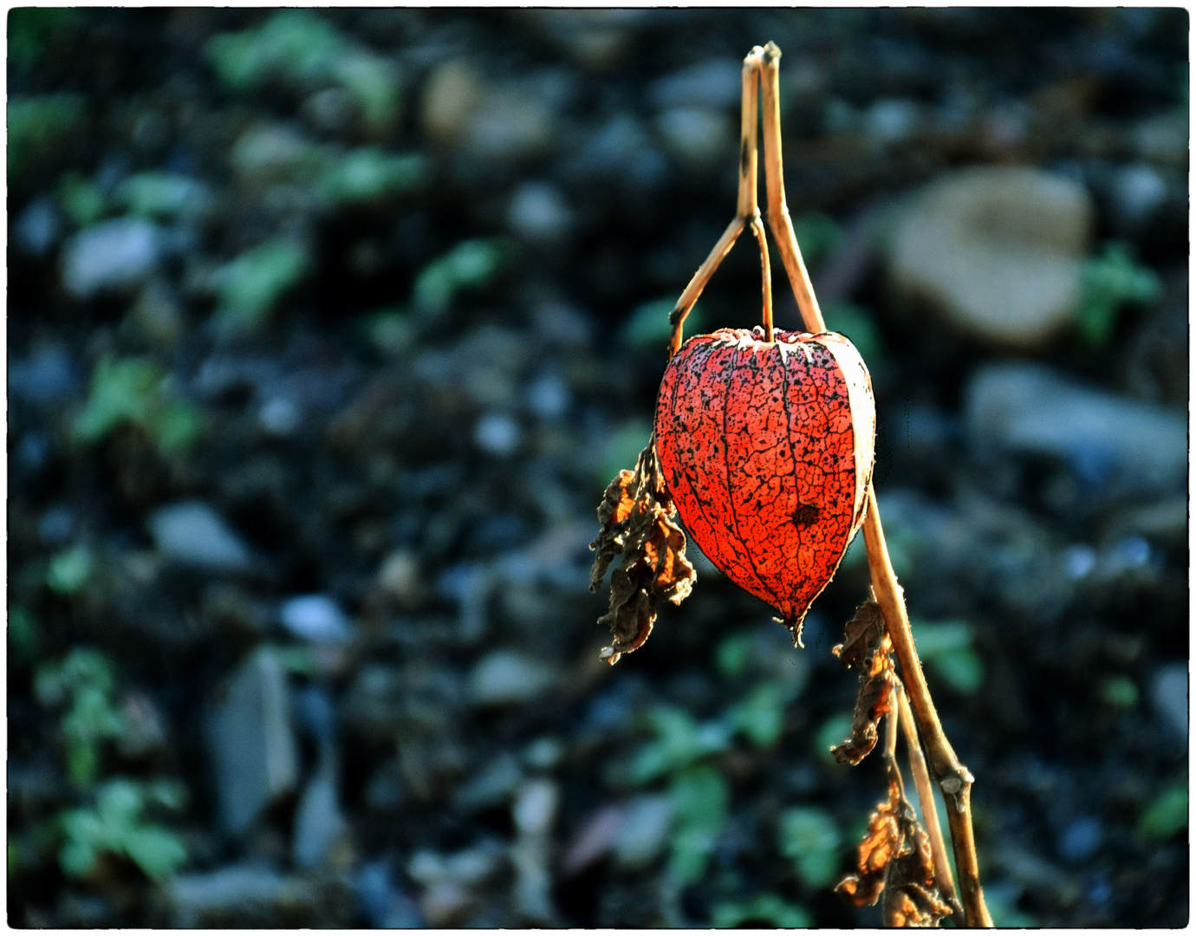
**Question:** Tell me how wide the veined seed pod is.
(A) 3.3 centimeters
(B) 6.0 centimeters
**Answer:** (A)

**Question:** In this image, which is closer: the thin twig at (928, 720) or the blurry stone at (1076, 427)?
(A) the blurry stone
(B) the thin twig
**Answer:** (B)

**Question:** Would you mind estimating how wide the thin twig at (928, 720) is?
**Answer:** 0.3 centimeters

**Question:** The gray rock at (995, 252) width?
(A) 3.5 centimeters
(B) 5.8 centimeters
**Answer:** (B)

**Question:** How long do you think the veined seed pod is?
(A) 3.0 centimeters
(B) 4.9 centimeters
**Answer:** (B)

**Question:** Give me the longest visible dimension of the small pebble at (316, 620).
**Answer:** 2.2 centimeters

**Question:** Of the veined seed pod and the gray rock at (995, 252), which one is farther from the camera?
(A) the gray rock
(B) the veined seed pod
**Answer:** (A)

